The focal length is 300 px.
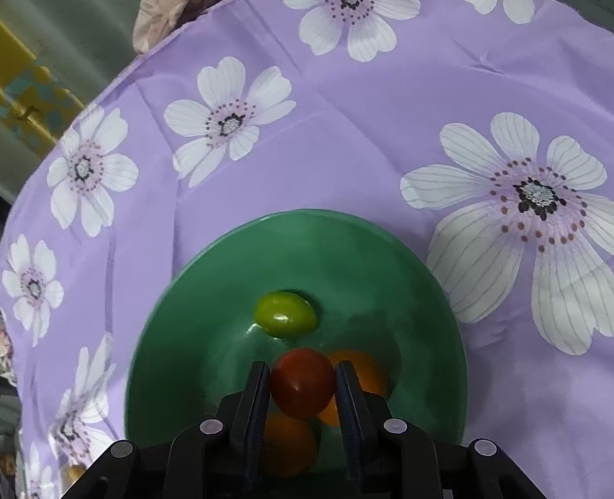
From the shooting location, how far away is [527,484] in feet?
0.135

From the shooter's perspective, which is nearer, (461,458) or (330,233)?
(461,458)

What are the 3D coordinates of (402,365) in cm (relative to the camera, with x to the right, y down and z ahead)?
(5.7, 6.7, 16.3)

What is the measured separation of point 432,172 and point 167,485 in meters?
0.284

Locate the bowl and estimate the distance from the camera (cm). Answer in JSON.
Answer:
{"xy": [186, 299], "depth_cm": 20.3}

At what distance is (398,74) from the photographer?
38.9 centimetres

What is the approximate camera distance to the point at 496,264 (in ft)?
0.605

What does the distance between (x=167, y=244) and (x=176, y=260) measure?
0.150ft

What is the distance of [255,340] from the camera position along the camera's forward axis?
223 mm

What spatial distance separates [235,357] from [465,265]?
7.34 inches

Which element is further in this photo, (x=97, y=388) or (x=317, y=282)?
(x=97, y=388)

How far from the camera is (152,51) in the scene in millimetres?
388

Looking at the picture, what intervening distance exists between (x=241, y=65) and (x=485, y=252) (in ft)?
1.539

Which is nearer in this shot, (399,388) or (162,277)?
(399,388)

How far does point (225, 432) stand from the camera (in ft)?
0.225

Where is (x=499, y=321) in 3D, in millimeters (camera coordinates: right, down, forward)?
(124, 42, 163)

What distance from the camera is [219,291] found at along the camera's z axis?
21.3 centimetres

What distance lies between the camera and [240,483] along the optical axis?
0.185 feet
